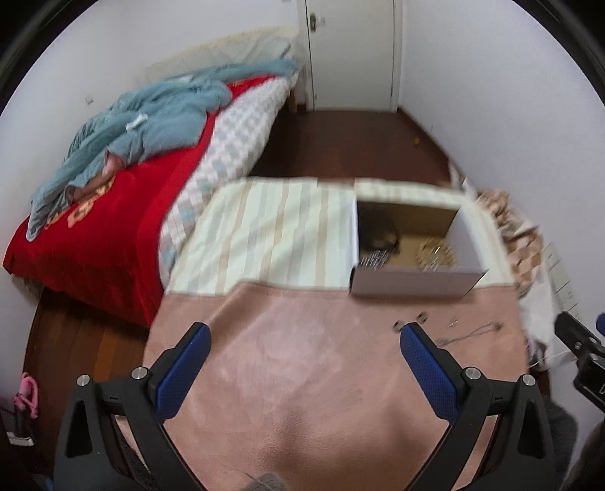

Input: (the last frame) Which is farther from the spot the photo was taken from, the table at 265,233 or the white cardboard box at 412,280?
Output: The table, I'd say.
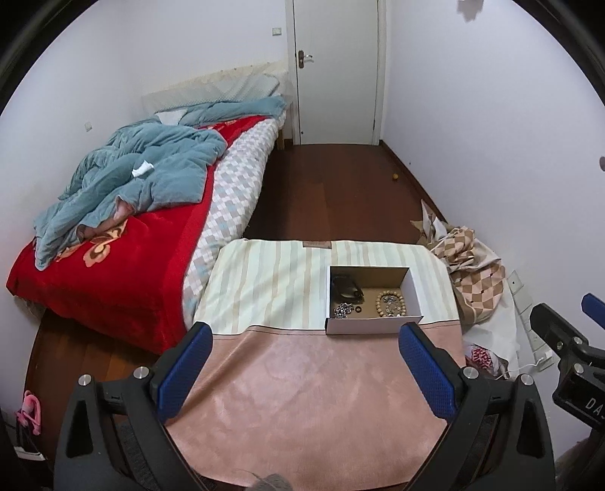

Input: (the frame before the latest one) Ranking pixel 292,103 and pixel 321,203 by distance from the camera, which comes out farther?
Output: That would be pixel 292,103.
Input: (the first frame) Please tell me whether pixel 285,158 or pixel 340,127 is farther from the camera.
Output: Pixel 340,127, by depth.
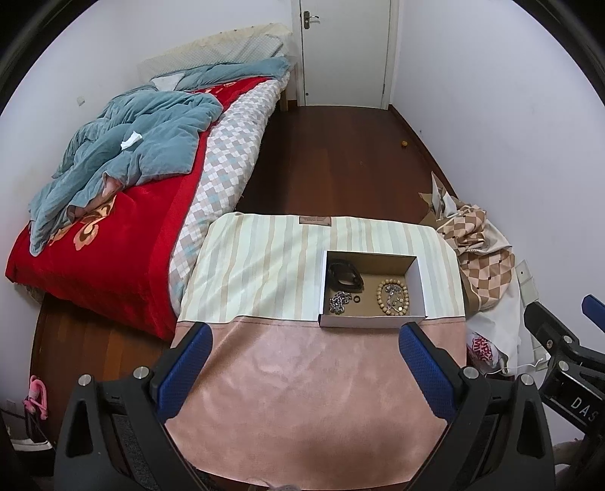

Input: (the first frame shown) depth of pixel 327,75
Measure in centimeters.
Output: Approximately 169.9 cm.
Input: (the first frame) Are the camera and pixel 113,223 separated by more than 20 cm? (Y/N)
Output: Y
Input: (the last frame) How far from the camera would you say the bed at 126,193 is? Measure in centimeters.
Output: About 58.1 cm.
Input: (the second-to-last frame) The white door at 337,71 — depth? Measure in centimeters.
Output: 168.5 cm.
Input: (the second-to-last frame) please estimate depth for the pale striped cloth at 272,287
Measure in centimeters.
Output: The depth is 51.2 cm.
